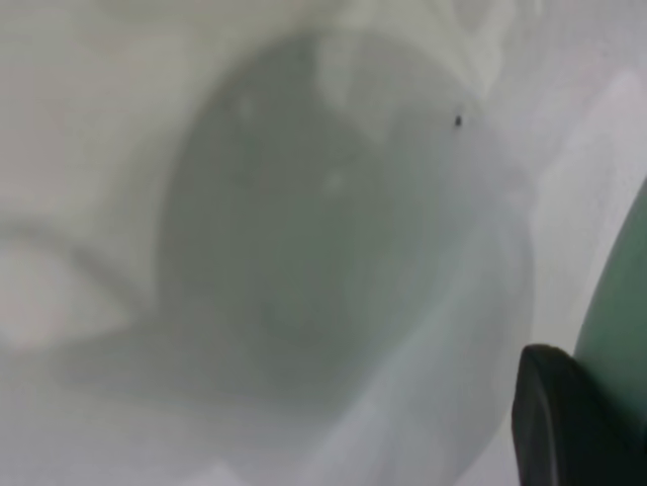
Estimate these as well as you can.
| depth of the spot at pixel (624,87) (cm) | 39.2 |
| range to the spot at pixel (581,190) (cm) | 35.8 |
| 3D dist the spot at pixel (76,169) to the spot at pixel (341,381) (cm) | 12.2 |
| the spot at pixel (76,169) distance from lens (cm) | 17.0 |
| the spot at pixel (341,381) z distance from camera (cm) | 23.6 |
